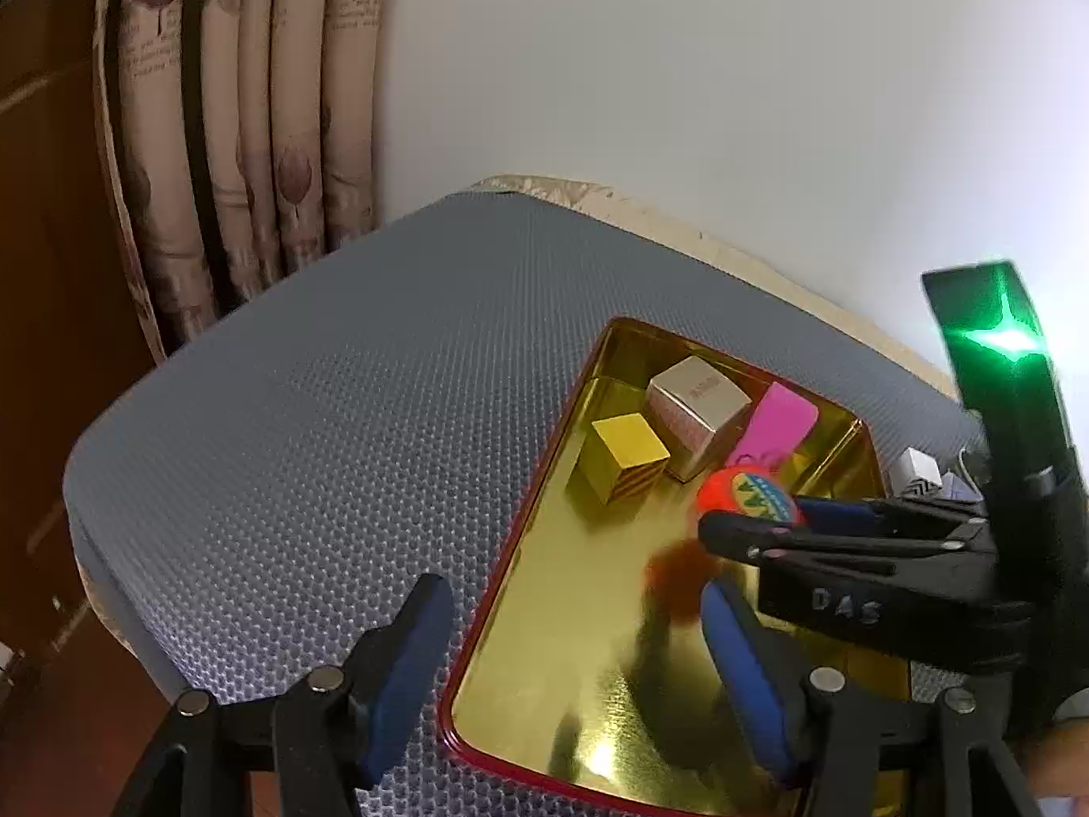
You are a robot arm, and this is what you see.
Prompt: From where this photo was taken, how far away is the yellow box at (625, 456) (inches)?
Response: I'd estimate 9.2 in.

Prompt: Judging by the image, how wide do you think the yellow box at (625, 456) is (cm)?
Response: 4.2 cm or so.

